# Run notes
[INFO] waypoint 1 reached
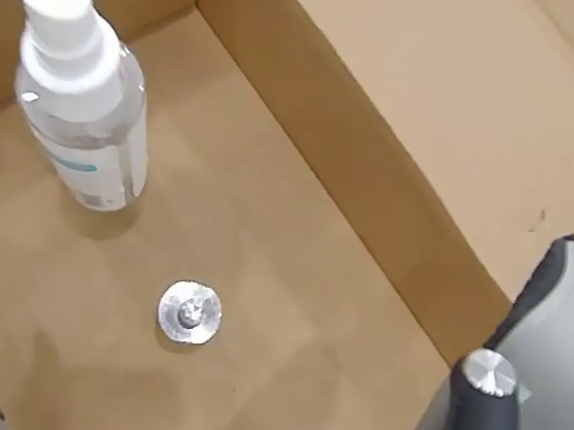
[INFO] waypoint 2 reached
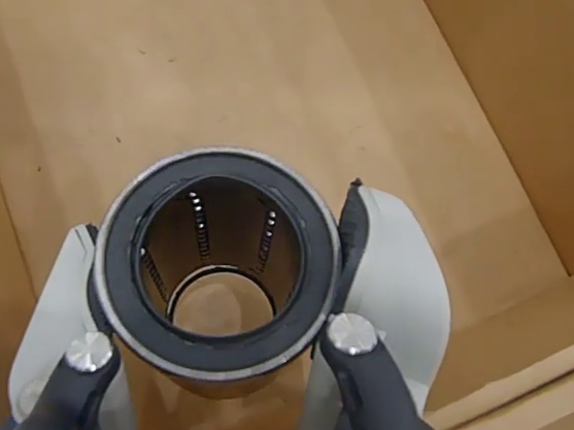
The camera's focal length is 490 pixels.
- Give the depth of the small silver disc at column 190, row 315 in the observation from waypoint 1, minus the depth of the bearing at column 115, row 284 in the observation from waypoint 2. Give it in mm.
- 129 millimeters
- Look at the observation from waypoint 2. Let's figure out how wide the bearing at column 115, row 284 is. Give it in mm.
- roughly 52 millimeters
